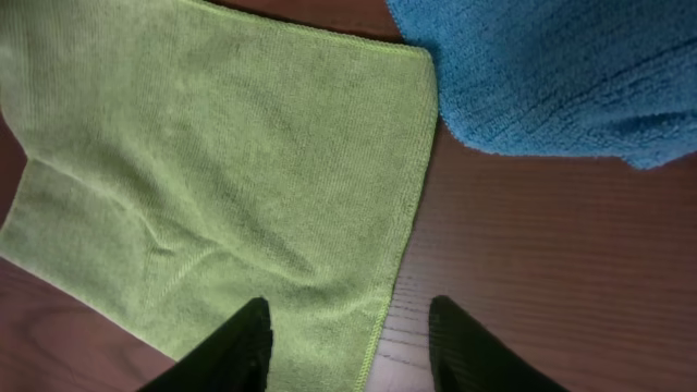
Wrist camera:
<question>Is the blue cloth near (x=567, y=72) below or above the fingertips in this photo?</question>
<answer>above</answer>
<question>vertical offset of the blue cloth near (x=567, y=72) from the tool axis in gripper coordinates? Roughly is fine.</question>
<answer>up: 6 centimetres</answer>
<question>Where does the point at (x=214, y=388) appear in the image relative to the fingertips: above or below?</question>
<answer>below</answer>
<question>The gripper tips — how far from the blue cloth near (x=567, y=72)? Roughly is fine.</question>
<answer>13 centimetres</answer>
